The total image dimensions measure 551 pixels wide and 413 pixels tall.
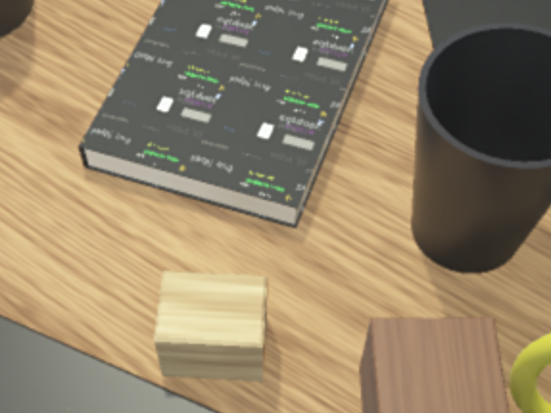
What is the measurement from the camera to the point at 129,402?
38.3 cm

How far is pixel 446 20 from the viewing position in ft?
1.751

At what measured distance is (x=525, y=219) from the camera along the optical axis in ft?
1.291

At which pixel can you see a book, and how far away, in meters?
(240,77), 0.485 meters

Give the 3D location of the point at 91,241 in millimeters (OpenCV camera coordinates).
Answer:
(-94, 17, 447)

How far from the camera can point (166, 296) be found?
0.384m

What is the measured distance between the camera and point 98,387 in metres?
0.387

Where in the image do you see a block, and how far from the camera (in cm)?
(432, 394), 34.8 cm

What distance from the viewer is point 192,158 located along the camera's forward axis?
454mm

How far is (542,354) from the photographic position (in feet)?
1.065

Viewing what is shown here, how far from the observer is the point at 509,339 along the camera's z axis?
1.373ft
